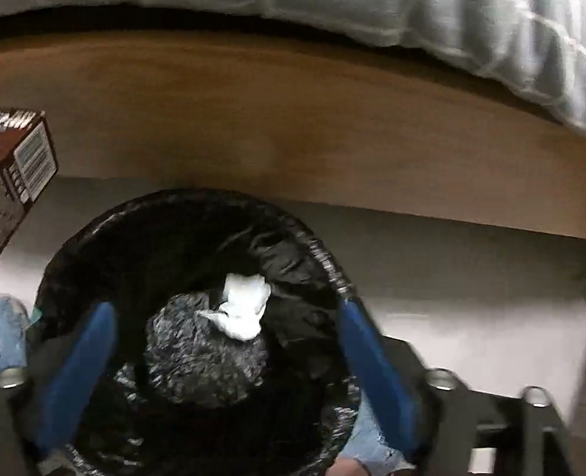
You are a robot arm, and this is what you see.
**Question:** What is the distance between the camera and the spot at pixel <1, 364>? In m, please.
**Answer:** Approx. 0.385 m.

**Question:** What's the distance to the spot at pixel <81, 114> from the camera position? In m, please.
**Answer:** Approx. 0.194 m.

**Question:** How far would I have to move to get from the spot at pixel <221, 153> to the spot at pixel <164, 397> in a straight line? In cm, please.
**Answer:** Approx. 33.4 cm.

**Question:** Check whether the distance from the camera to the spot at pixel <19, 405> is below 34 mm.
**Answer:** No.

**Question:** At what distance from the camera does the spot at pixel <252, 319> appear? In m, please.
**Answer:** Approx. 0.421 m.

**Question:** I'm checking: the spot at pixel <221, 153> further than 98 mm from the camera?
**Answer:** Yes.

